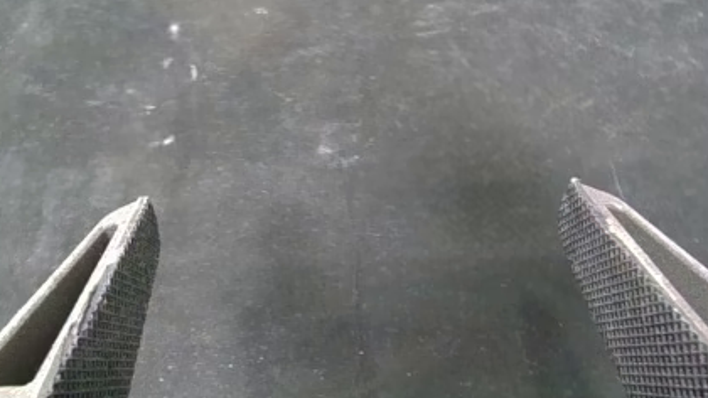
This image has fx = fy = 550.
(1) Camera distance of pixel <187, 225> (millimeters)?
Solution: 210 mm
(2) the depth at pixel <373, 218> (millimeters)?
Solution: 216 mm
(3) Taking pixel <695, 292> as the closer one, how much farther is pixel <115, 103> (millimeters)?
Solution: 140 mm
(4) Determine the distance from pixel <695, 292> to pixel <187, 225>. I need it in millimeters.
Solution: 169 mm
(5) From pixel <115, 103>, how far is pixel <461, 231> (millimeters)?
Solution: 157 mm
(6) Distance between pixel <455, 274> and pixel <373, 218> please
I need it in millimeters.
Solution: 38 mm
